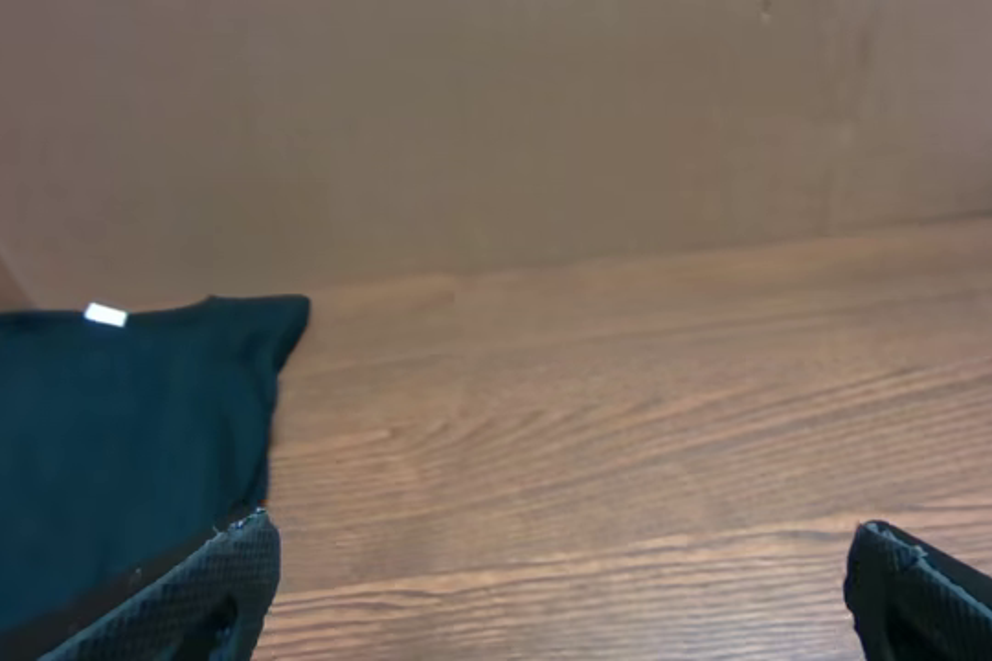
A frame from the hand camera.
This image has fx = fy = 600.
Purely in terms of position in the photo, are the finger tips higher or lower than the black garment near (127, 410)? lower
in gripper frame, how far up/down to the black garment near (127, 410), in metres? 0.144 meters down
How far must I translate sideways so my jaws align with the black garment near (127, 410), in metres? 0.288 meters left
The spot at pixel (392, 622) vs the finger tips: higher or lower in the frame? lower
